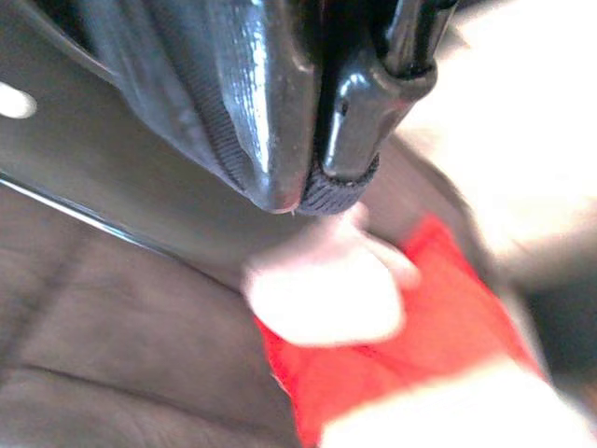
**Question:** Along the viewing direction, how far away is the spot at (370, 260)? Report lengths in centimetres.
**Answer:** 63.2 centimetres

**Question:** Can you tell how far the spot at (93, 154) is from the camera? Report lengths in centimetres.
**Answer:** 23.9 centimetres

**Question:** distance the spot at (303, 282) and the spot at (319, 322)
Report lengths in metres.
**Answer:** 0.074 metres

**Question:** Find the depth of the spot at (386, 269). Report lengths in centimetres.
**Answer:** 63.9 centimetres

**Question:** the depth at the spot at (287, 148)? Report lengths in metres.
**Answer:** 0.065 metres

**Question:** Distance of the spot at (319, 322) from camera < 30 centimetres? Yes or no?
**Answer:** no

